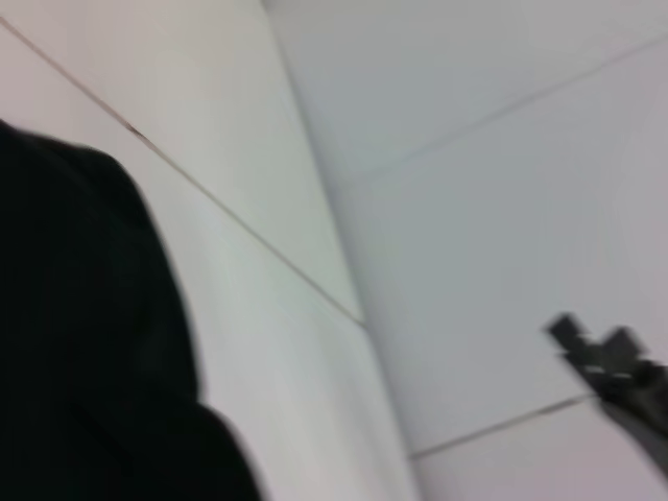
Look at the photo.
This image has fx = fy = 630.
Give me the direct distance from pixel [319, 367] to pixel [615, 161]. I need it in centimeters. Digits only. 44.8
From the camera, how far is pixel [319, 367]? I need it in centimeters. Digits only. 56.0
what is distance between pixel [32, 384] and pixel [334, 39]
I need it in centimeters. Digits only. 81.2
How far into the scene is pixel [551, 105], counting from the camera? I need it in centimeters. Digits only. 80.1
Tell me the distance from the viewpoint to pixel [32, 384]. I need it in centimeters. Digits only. 21.7
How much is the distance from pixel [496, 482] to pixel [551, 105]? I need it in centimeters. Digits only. 45.7
